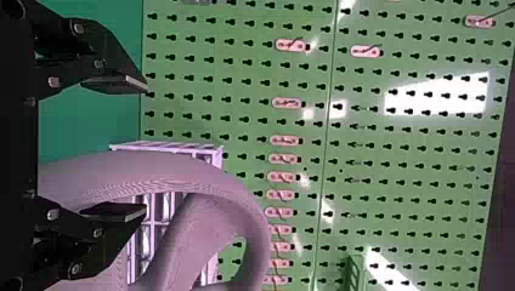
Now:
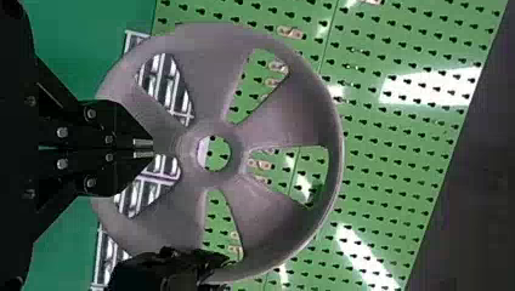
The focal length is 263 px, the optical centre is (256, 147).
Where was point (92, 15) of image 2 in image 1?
[67, 157]
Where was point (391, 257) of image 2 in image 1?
out of view
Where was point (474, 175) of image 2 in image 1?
out of view
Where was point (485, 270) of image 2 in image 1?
out of view
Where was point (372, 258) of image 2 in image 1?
out of view
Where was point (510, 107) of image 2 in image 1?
out of view
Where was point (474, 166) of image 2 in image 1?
out of view
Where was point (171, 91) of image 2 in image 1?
[169, 202]
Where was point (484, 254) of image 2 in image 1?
out of view
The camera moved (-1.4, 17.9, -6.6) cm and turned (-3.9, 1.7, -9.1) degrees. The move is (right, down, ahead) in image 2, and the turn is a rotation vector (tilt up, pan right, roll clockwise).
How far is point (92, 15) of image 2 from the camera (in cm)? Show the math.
Match in image 1: (67, 157)
Lens distortion: small
With the camera's turn undone = (67, 157) rotated by (3.9, -1.7, 9.1) degrees = (56, 108)
Parallax in y = 108 - 15 = 93 px
Pixels from centre = 108 - 147 = -39 px
Depth = (focal length * move down - pixels from centre * move ahead) / parallax = (263 * 17.9 - (-39) * (-6.6)) / 93 = (4707.7 - 257.4) / 93 = 4450.3 / 93 = 47.9 cm
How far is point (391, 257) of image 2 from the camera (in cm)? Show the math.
Match in image 1: out of view, so can't triangulate
Depth by eye ≈ 90.2 cm
